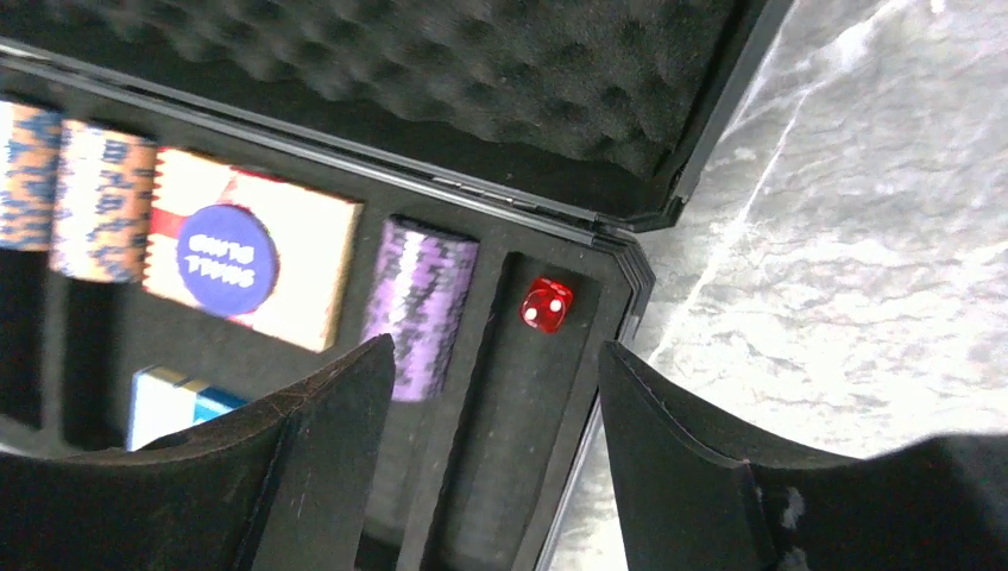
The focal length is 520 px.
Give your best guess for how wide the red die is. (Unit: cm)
1.8 cm

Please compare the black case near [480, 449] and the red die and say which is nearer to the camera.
the red die

